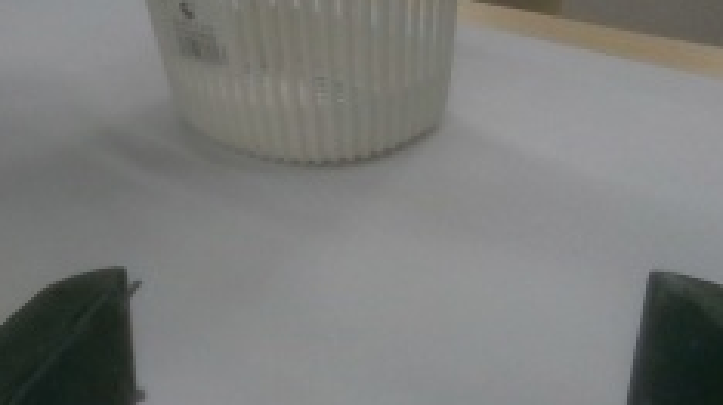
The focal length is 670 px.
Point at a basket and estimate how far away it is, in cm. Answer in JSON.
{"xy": [304, 4], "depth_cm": 26.0}
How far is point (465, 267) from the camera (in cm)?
24.9
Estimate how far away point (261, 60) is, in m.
0.278
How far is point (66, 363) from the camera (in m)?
0.073
